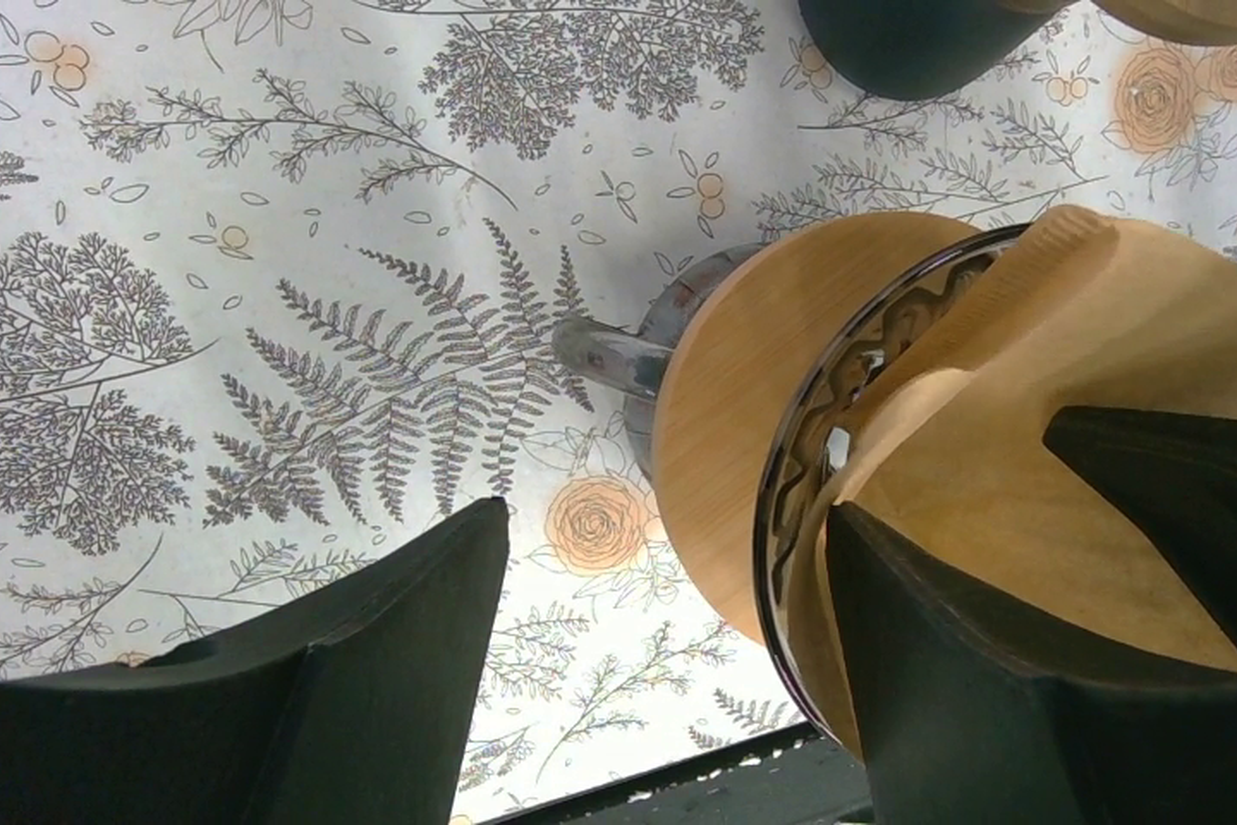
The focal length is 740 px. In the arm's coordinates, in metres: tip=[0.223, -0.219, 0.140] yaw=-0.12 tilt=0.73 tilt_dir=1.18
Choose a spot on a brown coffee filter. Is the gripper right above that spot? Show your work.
Brown coffee filter: at (1112, 317)
Spot straight below the gripper: (589, 409)
Gap right in the image ≈ 0.076 m
Gap up in the image ≈ 0.039 m
Image right, in the arm's axes = (cos(yaw), sin(yaw)) = (cos(-0.12), sin(-0.12)) = (0.993, -0.120)
Image up, in the arm's axes = (-sin(yaw), cos(yaw)) = (0.120, 0.993)
Move = gap right * image right + gap up * image up = 0.076 * (0.993, -0.120) + 0.039 * (0.120, 0.993) = (0.080, 0.030) m
Target = tip + move = (0.223, -0.219) + (0.080, 0.030) = (0.303, -0.189) m
Distance to move = sqrt(0.080^2 + 0.030^2) = 0.085 m
Lined up (within 0.02 m)? 0.085 >= 0.02, so no
